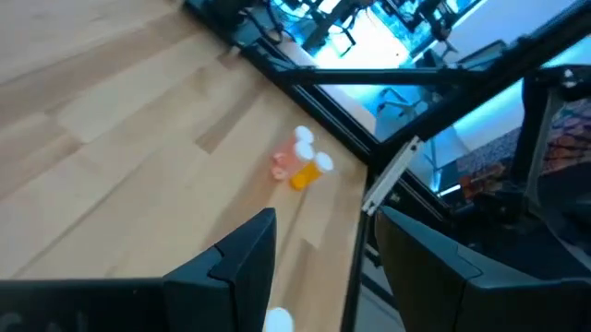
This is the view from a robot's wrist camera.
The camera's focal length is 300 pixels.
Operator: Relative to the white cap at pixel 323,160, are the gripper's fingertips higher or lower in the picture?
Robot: Lower.
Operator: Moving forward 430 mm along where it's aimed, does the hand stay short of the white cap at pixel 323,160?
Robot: No.
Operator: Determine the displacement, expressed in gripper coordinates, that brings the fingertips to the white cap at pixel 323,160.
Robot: 20 mm to the right; 63 mm down; 259 mm forward.
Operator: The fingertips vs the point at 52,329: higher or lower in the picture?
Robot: Higher.
